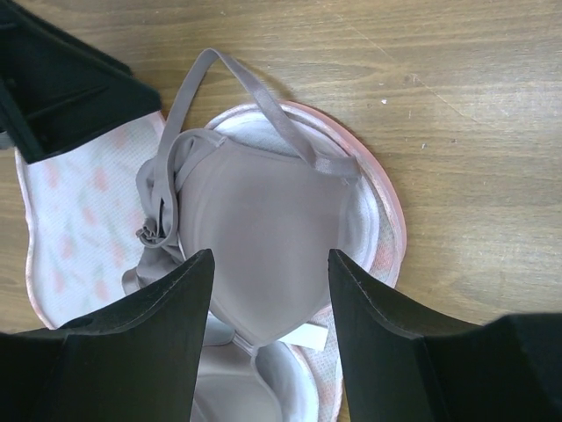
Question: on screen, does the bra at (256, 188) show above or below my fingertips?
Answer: Above

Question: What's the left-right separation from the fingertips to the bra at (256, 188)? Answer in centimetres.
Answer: Left: 1.1 cm

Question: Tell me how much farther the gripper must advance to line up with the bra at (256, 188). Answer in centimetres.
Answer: Approx. 7.7 cm

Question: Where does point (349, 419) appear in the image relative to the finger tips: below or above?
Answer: Below

